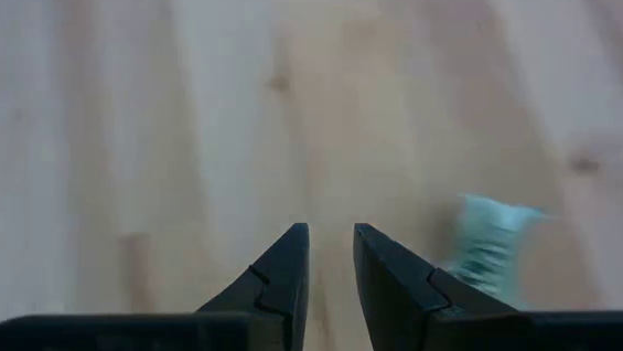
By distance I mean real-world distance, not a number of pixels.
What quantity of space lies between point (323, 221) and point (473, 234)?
5.4cm

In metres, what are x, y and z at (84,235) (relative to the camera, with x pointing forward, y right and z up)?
(0.163, -0.105, -0.028)

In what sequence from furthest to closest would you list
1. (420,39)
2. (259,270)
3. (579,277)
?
(420,39), (579,277), (259,270)

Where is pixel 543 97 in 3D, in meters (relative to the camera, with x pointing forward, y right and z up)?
(0.135, 0.086, 0.029)

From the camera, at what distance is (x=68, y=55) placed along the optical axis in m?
0.186

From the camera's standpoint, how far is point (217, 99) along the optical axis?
16.3 cm

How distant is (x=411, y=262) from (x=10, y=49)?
23.9 centimetres

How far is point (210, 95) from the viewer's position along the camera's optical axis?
16.5 cm

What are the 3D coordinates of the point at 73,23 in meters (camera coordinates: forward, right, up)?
(0.190, -0.128, 0.081)

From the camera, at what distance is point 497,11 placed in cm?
14.5

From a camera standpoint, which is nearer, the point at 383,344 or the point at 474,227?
the point at 383,344

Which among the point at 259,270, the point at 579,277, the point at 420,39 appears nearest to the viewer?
the point at 259,270

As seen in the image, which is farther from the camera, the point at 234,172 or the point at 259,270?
the point at 234,172

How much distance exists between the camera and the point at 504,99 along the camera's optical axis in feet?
0.452

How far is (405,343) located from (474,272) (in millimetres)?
65

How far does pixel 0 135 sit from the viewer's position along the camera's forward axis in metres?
0.185

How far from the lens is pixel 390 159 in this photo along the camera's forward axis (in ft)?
0.467

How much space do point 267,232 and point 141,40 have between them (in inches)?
4.62

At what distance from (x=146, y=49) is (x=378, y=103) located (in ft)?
0.387

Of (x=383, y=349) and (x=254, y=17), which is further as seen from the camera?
(x=254, y=17)

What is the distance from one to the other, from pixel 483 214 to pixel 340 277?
2.20 inches

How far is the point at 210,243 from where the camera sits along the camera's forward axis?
15.0cm

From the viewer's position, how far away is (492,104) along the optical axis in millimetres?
138
